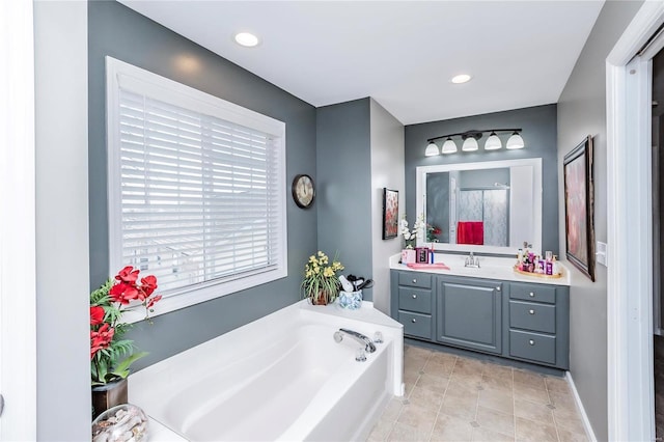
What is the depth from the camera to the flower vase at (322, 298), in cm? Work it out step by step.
Edge pixels: (311, 303), (335, 295)
Actual size across the line of sight ≈ 25.3 cm
Size in pixels = √((335 − 311)² + (303 − 295)²) = 25 px
Focal length ≈ 300 px
Distance = focal length × actual size ÷ size in pixels = 300 × 25.3 ÷ 25 = 303.6 cm
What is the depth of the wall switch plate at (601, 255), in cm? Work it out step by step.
Edge pixels: (601, 241), (601, 264)
Actual size across the line of sight ≈ 13.0 cm
Size in pixels = 264 − 241 = 23 px
Distance = focal length × actual size ÷ size in pixels = 300 × 13.0 ÷ 23 = 169.6 cm
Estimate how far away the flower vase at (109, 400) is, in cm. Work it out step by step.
Edge pixels: (126, 378), (92, 418)
Actual size across the line of sight ≈ 21.2 cm
Size in pixels = √((126 − 92)² + (418 − 378)²) = 52 px
Distance = focal length × actual size ÷ size in pixels = 300 × 21.2 ÷ 52 = 122.3 cm
